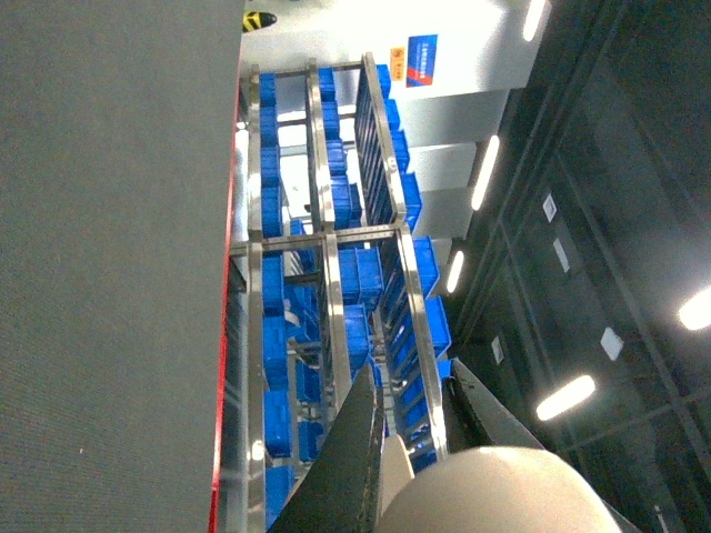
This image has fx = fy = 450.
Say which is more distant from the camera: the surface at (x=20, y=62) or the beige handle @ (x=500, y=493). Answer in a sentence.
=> Seen from the camera, of the surface at (x=20, y=62) and the beige handle @ (x=500, y=493) the further one is the surface at (x=20, y=62).
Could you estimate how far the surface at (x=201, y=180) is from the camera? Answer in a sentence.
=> Measured from the camera, the surface at (x=201, y=180) is 70.8 cm away.
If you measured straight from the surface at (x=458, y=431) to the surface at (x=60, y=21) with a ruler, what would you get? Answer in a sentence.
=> The surface at (x=60, y=21) lies at a distance from the surface at (x=458, y=431) of about 45.1 cm.
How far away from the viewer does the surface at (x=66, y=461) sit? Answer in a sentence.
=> In this image, the depth of the surface at (x=66, y=461) is roughly 32.2 cm.
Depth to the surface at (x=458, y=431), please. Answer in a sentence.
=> The camera is separated from the surface at (x=458, y=431) by 8.2 cm.
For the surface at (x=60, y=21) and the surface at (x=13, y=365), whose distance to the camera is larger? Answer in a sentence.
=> From the camera's viewpoint, the farther of the surface at (x=60, y=21) and the surface at (x=13, y=365) is the surface at (x=60, y=21).
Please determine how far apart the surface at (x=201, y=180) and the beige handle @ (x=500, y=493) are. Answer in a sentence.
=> The actual distance between the surface at (x=201, y=180) and the beige handle @ (x=500, y=493) is close to 72.5 cm.
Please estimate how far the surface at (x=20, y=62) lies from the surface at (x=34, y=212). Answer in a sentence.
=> As the crow flies, the surface at (x=20, y=62) to the surface at (x=34, y=212) is 10.5 cm.
